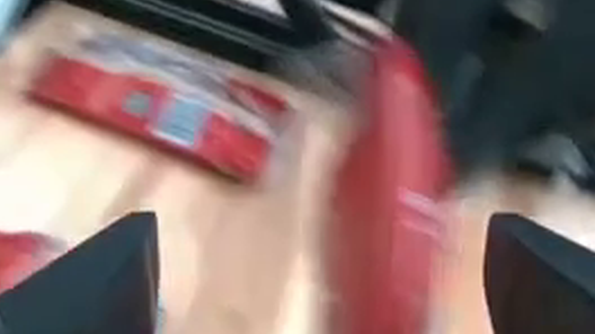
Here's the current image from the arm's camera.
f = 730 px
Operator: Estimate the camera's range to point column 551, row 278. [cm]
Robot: 8.7 cm
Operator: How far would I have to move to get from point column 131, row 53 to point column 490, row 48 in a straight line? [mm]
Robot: 352 mm
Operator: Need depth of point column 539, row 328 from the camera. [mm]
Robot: 91 mm
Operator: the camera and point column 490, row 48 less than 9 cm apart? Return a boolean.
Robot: false
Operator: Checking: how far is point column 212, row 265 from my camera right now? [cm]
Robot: 39.4 cm
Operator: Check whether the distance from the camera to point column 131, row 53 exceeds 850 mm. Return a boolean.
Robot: false
